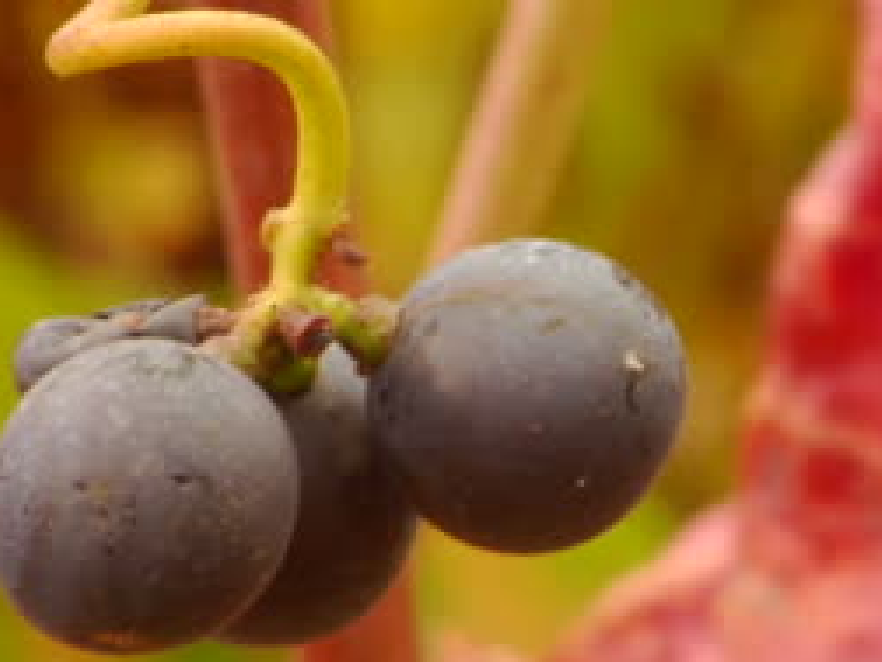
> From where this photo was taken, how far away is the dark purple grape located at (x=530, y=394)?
19.3 cm
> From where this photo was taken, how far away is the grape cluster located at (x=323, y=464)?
20.0 cm
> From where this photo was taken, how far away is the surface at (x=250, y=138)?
21.9 cm
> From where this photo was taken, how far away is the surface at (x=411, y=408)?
19.5 cm
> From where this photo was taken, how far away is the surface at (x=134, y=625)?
19.1 cm
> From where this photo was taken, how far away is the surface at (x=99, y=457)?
18.9 cm
